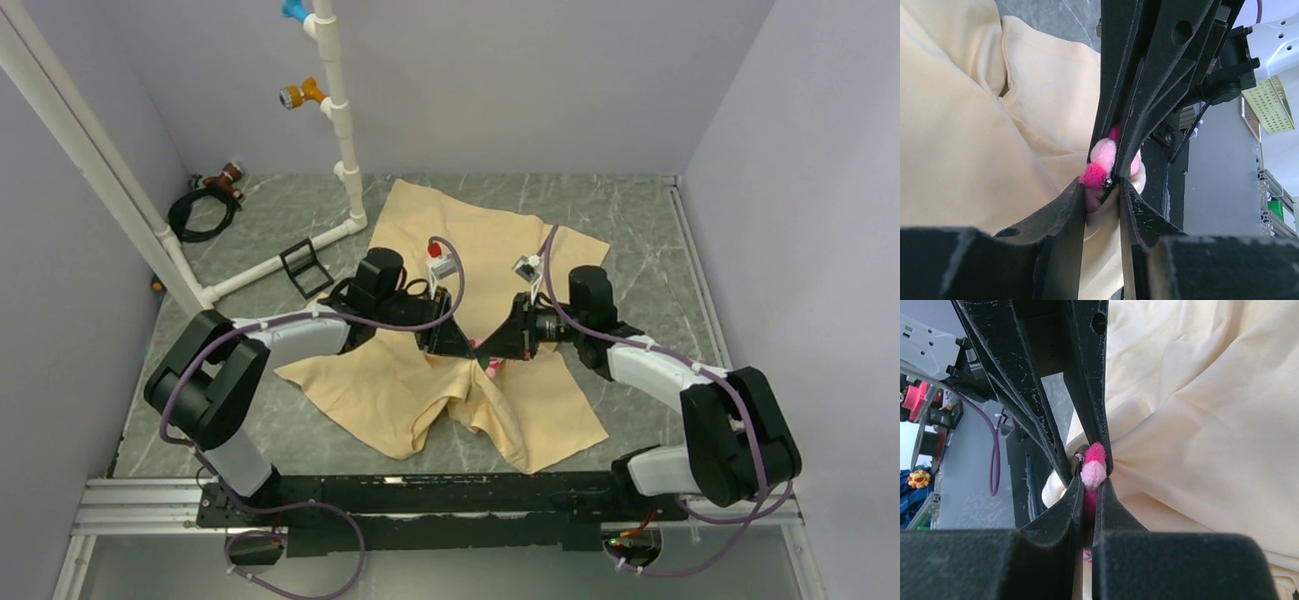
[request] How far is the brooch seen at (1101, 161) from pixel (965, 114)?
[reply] Around 5.7 inches.
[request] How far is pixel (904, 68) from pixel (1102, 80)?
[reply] Around 6.5 inches.
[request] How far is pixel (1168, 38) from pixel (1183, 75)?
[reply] Around 1.5 inches.
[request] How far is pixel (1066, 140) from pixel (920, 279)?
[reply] Around 10.4 inches.
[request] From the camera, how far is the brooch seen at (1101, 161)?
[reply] Around 5.2 inches.
